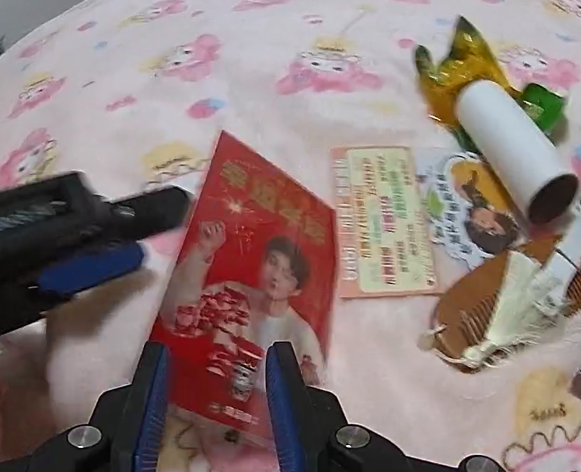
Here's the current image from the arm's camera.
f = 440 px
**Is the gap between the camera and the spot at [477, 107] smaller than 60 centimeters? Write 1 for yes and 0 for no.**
1

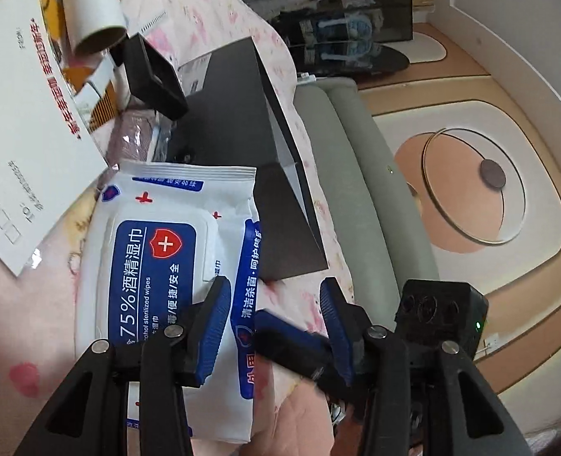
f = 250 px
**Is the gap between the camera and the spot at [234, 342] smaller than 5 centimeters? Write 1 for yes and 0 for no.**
0

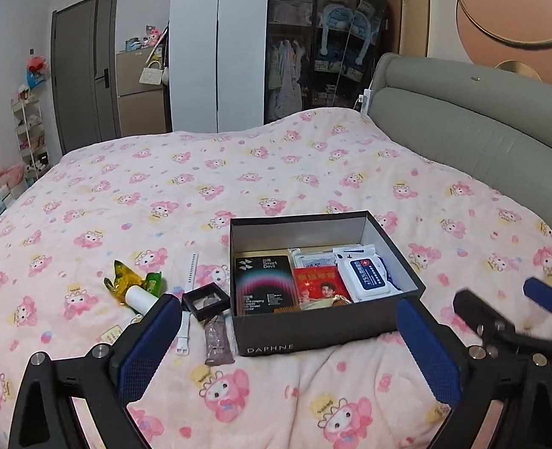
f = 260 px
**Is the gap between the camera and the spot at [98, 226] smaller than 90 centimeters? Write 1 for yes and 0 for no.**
1

